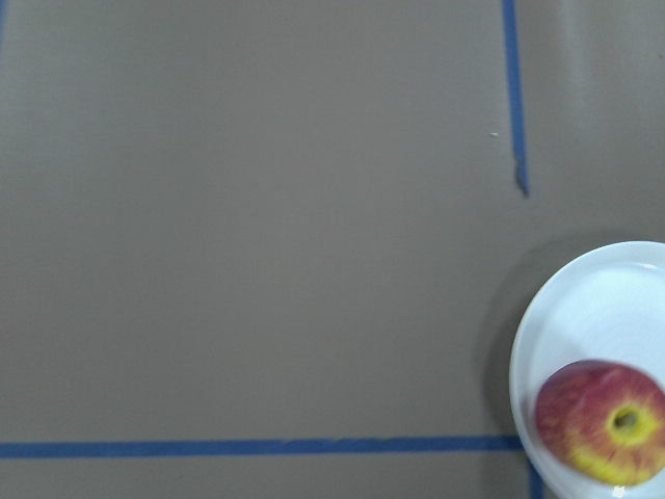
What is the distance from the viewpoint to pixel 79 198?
0.344 meters

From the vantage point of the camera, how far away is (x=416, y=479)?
319 mm

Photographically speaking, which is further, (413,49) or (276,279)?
(413,49)

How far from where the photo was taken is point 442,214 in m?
0.349

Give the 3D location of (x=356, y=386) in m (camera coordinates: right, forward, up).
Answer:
(0.017, 0.328, -0.092)

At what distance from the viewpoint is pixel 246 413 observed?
324 millimetres

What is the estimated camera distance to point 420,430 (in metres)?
0.325

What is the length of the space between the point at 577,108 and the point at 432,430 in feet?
0.852

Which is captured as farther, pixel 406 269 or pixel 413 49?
pixel 413 49

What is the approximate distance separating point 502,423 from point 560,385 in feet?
0.179

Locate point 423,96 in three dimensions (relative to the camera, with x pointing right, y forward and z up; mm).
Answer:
(68, 362, 117)

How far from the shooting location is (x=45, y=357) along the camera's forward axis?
0.326 metres

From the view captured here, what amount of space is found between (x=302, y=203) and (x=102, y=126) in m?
0.157

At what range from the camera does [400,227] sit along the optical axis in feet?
1.138

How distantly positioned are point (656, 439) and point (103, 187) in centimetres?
38.4

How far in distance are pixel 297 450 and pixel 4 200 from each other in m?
0.271

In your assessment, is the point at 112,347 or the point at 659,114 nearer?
the point at 112,347

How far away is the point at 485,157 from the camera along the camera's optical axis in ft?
1.167

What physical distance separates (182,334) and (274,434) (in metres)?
0.092

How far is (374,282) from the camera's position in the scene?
34.0cm

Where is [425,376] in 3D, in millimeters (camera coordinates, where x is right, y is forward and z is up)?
(64, 331, -86)
